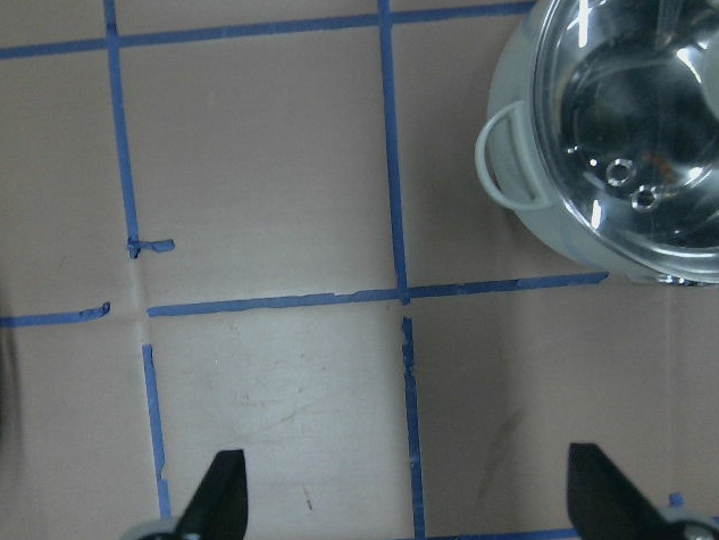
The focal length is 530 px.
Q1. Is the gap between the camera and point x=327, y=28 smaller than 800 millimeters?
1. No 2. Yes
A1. 2. Yes

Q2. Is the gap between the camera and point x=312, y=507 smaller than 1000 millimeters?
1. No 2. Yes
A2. 2. Yes

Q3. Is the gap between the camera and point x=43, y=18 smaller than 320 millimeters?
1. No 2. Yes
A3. 1. No

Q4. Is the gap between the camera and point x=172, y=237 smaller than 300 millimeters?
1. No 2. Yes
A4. 1. No

